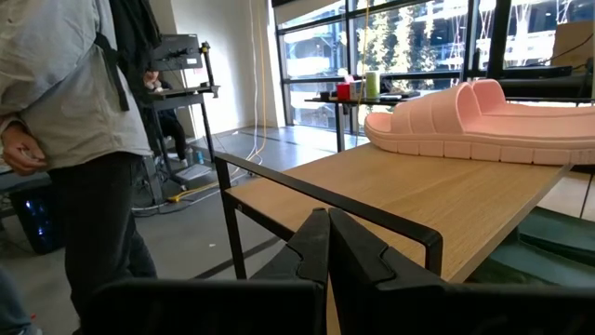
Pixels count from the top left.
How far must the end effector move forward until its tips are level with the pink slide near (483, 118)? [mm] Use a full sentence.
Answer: The approach depth from the fingertips to the pink slide near (483, 118) is about 226 mm.
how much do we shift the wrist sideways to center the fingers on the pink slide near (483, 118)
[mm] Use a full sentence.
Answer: Centering the tool tip on the pink slide near (483, 118) calls for a sideways translation of 187 mm to the right.
